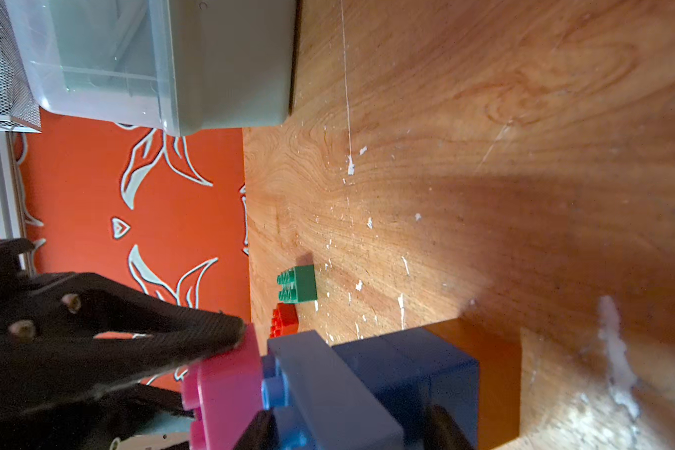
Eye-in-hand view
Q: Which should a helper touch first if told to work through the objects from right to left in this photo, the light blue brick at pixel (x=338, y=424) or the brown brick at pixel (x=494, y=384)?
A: the brown brick
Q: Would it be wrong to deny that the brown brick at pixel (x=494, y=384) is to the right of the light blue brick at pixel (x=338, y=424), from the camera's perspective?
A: yes
